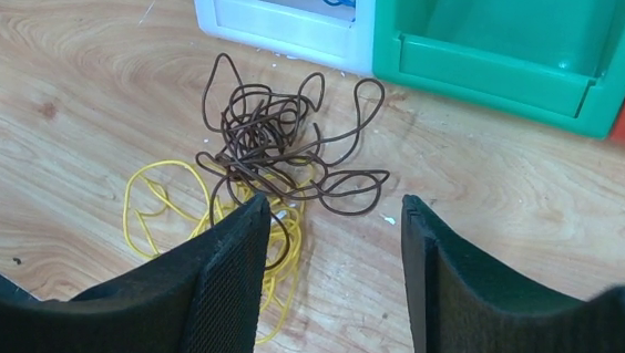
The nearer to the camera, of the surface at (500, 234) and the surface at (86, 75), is the surface at (500, 234).
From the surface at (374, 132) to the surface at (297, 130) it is 0.048 meters.
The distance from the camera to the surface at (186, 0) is 0.353 meters.
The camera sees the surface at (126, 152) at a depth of 0.339 meters.
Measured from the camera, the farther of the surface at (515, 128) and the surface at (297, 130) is the surface at (297, 130).
